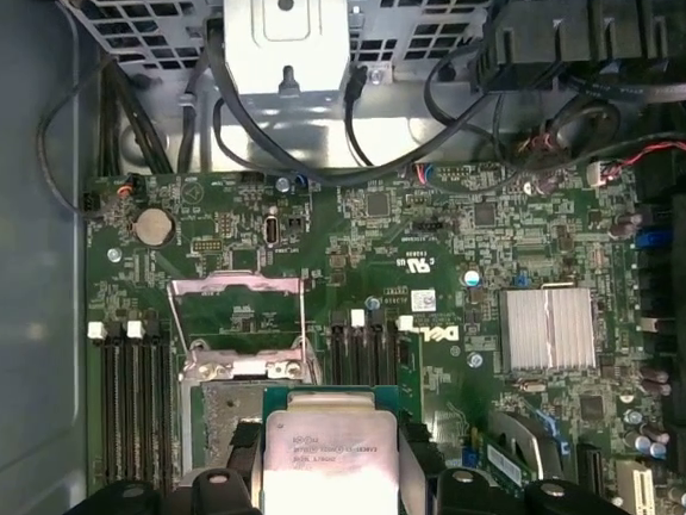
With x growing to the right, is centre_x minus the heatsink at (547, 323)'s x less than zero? yes
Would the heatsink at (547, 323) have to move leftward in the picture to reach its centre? yes
